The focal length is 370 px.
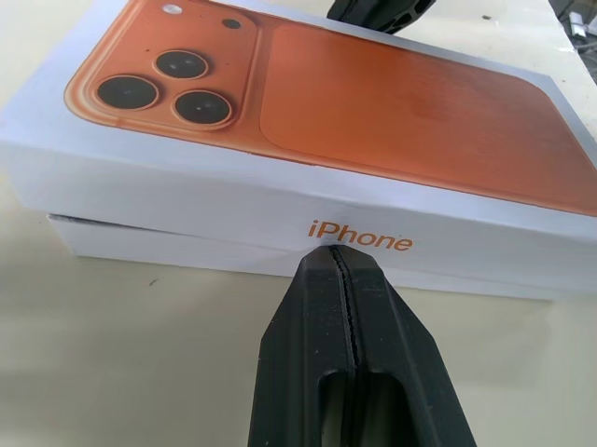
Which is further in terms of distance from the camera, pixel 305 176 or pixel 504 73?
pixel 504 73

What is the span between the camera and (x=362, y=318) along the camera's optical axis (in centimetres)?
6.4

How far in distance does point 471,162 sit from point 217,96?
2.80 inches

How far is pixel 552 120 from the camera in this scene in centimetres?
13.3

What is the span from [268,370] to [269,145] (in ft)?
0.167

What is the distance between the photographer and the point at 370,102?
0.109 metres

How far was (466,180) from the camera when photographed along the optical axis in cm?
9.6

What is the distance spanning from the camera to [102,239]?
0.097 meters

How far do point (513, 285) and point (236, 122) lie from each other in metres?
0.098

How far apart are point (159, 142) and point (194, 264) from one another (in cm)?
4.0

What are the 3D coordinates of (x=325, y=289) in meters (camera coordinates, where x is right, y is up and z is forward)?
(0.005, -0.012, 0.070)

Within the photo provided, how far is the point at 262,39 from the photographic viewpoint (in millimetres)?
118

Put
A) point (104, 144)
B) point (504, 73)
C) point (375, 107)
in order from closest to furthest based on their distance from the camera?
point (104, 144) < point (375, 107) < point (504, 73)

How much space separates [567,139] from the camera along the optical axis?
0.416ft

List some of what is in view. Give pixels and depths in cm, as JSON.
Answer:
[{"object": "white box", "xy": [140, 245], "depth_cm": 9.9}]

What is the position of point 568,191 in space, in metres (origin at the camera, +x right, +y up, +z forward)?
(0.078, 0.010, 0.105)

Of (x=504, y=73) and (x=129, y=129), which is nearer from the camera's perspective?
(x=129, y=129)

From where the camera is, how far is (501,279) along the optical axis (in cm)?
11.2
